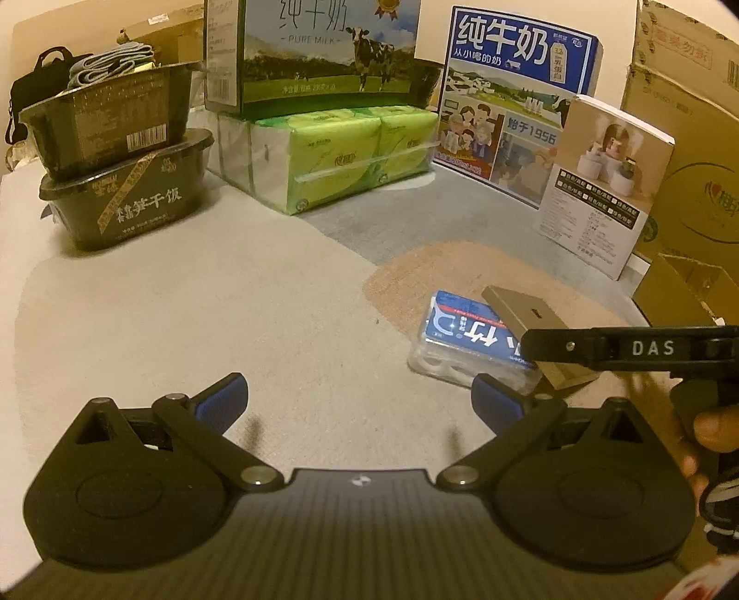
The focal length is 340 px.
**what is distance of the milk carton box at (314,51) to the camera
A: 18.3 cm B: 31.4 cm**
B: 31.4 cm

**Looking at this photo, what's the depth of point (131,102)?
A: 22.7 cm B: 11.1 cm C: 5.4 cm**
A: 22.7 cm

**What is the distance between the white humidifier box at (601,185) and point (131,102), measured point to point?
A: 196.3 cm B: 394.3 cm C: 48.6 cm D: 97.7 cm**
C: 48.6 cm

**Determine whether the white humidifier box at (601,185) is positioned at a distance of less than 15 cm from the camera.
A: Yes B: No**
B: No

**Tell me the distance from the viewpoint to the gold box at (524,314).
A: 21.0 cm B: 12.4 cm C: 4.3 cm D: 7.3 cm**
A: 21.0 cm

